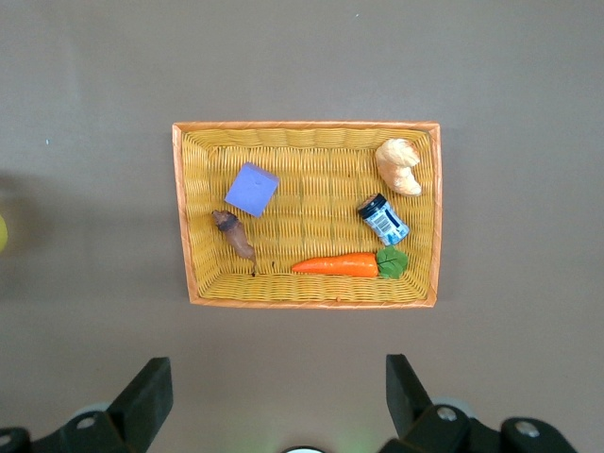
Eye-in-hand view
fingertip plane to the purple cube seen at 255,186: 39.5 cm
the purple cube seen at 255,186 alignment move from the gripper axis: 5.8 cm to the left / 7.7 cm up
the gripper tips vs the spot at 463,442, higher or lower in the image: higher
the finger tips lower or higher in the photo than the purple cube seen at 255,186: lower
